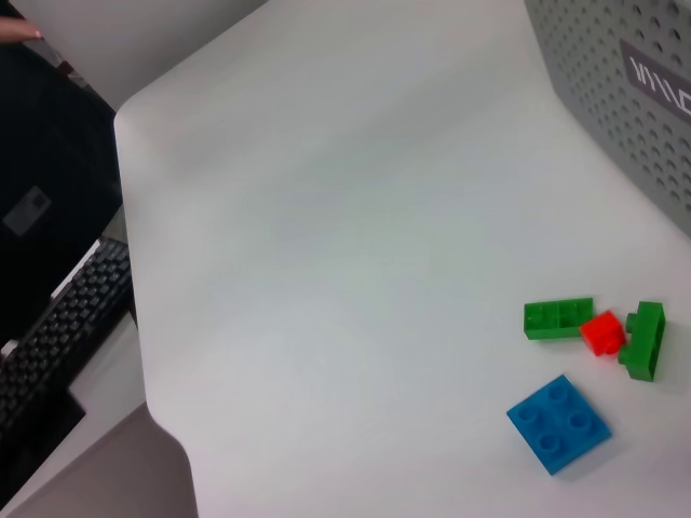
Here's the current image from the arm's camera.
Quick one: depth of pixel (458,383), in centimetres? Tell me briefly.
The range from the camera to pixel (458,383) is 32.3 cm.
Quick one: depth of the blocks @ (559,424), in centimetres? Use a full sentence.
The range from the camera to the blocks @ (559,424) is 27.9 cm.
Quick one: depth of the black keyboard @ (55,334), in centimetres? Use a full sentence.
The range from the camera to the black keyboard @ (55,334) is 80.2 cm.
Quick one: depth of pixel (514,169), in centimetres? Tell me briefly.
The range from the camera to pixel (514,169) is 38.3 cm.
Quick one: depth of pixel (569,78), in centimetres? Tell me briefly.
The range from the camera to pixel (569,78) is 33.3 cm.
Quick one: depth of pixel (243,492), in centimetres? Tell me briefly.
The range from the camera to pixel (243,492) is 34.4 cm.
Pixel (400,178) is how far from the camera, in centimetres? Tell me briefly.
The depth at pixel (400,178) is 42.4 cm.
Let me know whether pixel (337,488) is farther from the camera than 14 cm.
Yes
